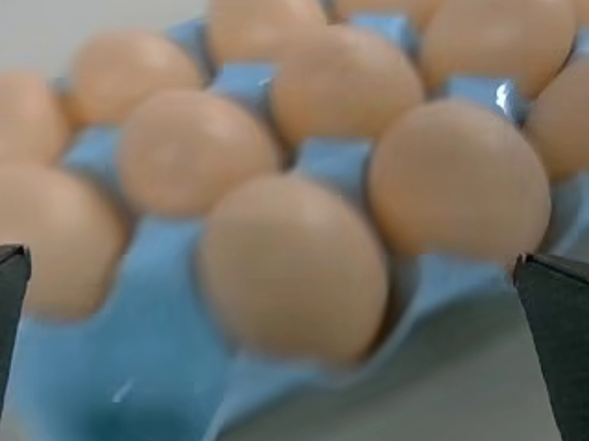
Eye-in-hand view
- How far is pixel column 213, row 205 from where the picture was taken? Tell me briefly.
- Somewhere near 17.0 centimeters.
- Find the distance between pixel column 207, row 113 and the camera. Tell me briefly.
- Pixel column 207, row 113 sits about 17.8 centimeters away.
- i need the depth for pixel column 233, row 17
Tell me briefly.
- Around 21.5 centimeters.
- Camera distance of pixel column 460, row 189? Tell me briefly.
- It's roughly 15.7 centimeters from the lens.
- which is nearer, pixel column 60, row 100 or pixel column 253, row 157
Tell me briefly.
- The closer one is pixel column 253, row 157.
- what is distance of pixel column 312, row 76 to the camera
Tell me briefly.
- Roughly 18.5 centimeters from the viewpoint.
